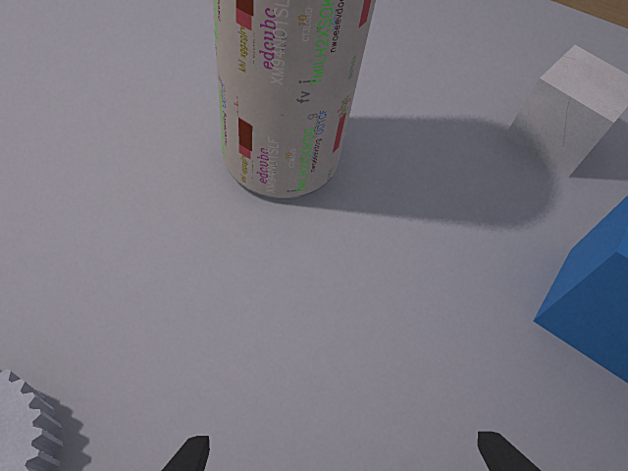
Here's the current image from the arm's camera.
Of the spot at x=39, y=258 and the can at x=287, y=88, the one in front from the camera's view is the can at x=287, y=88.
Relative to the camera, the spot at x=125, y=41 sits at a depth of 265 mm.
In camera coordinates, the spot at x=398, y=462 has a depth of 168 mm.
The can at x=287, y=88 lies at a distance from the cube at x=570, y=109 of about 138 mm.
From where the picture was taken, the cube at x=570, y=109 is about 226 mm away.
Between the spot at x=248, y=222 and the spot at x=499, y=408, the one that comes first in depth is the spot at x=499, y=408.
Relative to the camera, the spot at x=22, y=288 sits at a depth of 186 mm.
From the viewpoint of this photo, the spot at x=392, y=334 is 193 mm away.
